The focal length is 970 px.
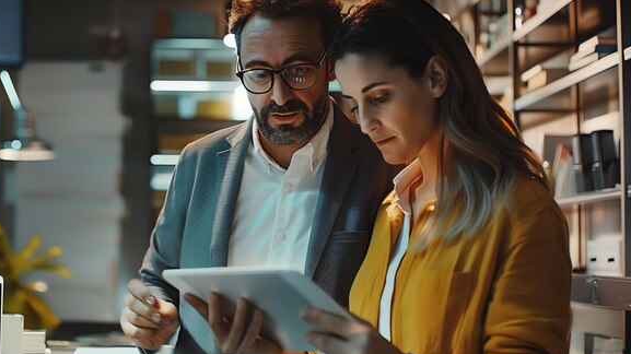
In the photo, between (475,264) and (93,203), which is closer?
(475,264)

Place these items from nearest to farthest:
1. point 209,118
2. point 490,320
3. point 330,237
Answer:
point 490,320
point 330,237
point 209,118

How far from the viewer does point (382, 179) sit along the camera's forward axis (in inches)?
87.6

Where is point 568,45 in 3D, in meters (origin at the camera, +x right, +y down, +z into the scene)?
(1.36, -0.71, 5.23)

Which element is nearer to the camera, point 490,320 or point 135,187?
point 490,320

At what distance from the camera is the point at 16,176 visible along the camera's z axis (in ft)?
25.6

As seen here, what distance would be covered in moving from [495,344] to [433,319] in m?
0.12

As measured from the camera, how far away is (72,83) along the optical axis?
7792 mm

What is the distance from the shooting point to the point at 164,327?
2.15 m

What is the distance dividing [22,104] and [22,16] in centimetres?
71

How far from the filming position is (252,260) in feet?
7.59

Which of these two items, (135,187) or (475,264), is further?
(135,187)

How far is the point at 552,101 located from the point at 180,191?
10.7 feet

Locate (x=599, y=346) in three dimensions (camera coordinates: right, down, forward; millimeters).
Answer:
(1303, 779, 4474)

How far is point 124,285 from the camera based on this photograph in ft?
25.4

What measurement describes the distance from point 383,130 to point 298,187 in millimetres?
538

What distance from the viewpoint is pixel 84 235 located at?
777 centimetres

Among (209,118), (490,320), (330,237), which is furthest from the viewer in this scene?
(209,118)

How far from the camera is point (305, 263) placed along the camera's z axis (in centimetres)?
217

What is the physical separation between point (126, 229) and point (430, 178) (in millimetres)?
6113

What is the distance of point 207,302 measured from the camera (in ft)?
6.06

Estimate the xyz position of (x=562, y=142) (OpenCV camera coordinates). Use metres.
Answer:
(1.28, -0.18, 5.03)

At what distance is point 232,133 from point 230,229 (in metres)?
0.27
